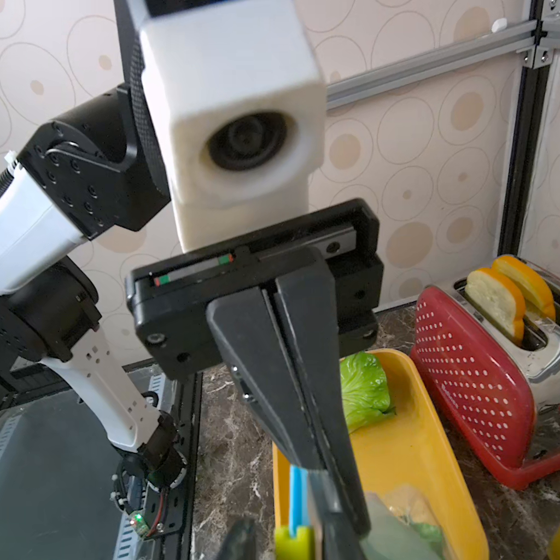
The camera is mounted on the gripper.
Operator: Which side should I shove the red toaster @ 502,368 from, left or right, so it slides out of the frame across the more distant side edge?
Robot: right
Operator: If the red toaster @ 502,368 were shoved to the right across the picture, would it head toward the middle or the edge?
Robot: the edge
